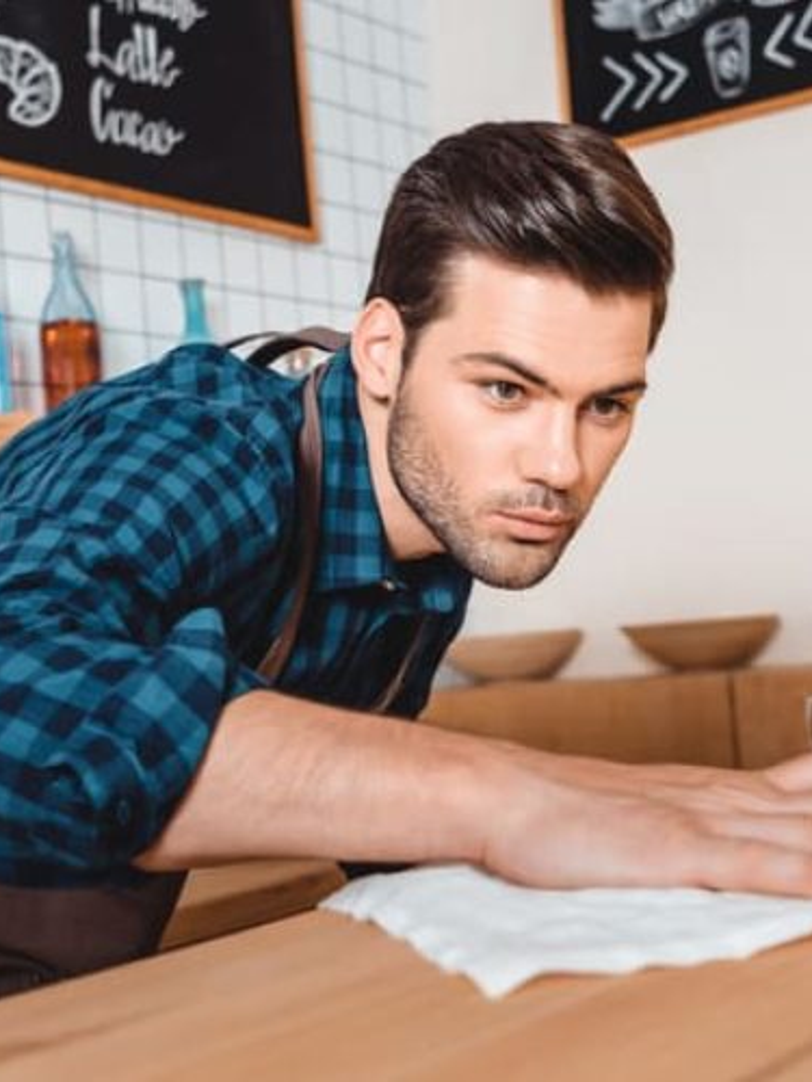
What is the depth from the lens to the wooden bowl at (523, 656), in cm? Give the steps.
Opposite edges: (447, 662), (578, 652)
Physical span parallel to the image plane ≈ 25.8 cm
Apparent span = √((578 - 447)² + (662 - 652)²) = 131 px
Focal length ≈ 1690 px
Depth = focal length · physical span / apparent span = 1690 · 25.8 / 131 = 332.8 cm
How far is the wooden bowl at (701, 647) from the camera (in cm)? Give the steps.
Opposite edges: (625, 638), (781, 625)
Physical span parallel to the image plane ≈ 28.8 cm
Apparent span = √((781 - 625)² + (638 - 625)²) = 157 px
Depth = focal length · physical span / apparent span = 1690 · 28.8 / 157 = 310.0 cm
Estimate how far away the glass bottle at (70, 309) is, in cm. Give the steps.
Opposite edges: (62, 231), (74, 396)
Physical span parallel to the image plane ≈ 25.5 cm
Apparent span = √((74 - 62)² + (396 - 231)²) = 165 px
Depth = focal length · physical span / apparent span = 1690 · 25.5 / 165 = 261.2 cm
